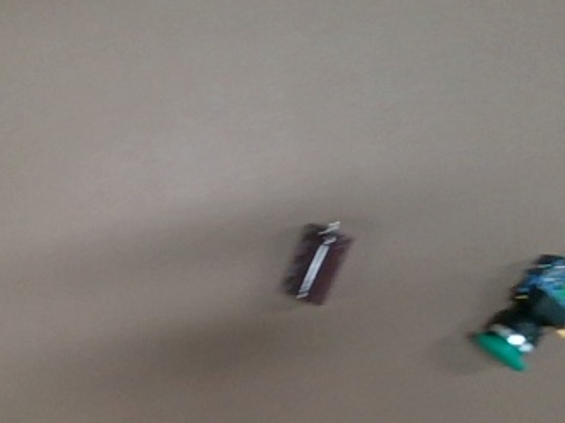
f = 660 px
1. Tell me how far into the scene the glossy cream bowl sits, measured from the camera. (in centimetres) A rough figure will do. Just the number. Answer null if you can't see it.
null
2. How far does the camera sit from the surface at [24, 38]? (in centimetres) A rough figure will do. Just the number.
45
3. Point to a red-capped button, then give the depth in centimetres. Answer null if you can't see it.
null
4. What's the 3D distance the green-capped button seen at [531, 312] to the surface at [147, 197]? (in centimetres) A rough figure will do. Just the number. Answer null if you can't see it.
27
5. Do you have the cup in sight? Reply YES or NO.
NO.
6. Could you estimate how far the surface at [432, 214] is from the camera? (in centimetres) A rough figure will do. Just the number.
48
